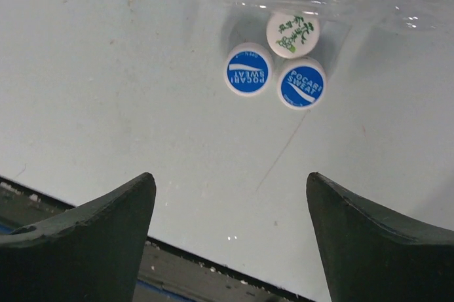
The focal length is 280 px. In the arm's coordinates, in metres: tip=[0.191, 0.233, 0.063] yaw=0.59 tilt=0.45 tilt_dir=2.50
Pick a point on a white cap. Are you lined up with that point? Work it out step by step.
White cap: pixel (248, 65)
Going straight down, the gripper lands at: (243, 134)
Offset right in the image ≈ 0.004 m
Offset up in the image ≈ 0.051 m
Image right, in the arm's axes = (cos(yaw), sin(yaw)) = (cos(0.59), sin(0.59)) = (0.831, 0.556)
Image up, in the arm's axes = (-sin(yaw), cos(yaw)) = (-0.556, 0.831)
Move = offset right × image right + offset up × image up = 0.004 × (0.831, 0.556) + 0.051 × (-0.556, 0.831) = (-0.025, 0.045) m
Goal = tip + move = (0.191, 0.233) + (-0.025, 0.045) = (0.166, 0.278) m
Length of the move = √((-0.025)² + 0.045²) = 0.051 m
Lined up (within 0.02 m)? 0.051 ≥ 0.02, so no
